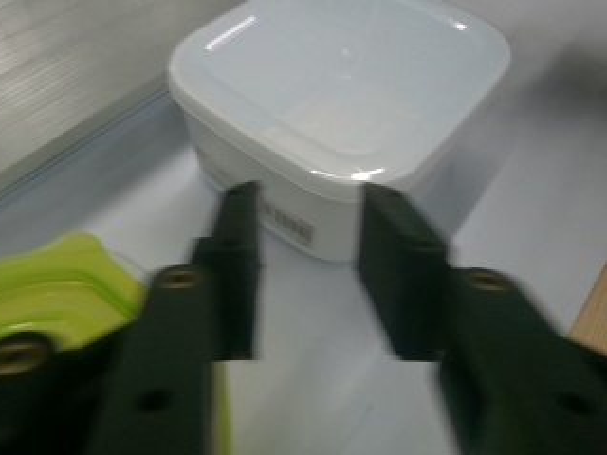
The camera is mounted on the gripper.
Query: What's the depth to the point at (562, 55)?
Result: I'd say 29.1 cm.
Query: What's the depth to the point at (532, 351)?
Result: I'd say 6.0 cm.
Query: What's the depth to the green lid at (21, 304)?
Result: I'd say 16.0 cm.
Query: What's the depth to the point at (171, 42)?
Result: I'd say 25.0 cm.
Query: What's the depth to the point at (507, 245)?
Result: I'd say 20.1 cm.
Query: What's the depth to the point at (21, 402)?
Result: I'd say 5.3 cm.
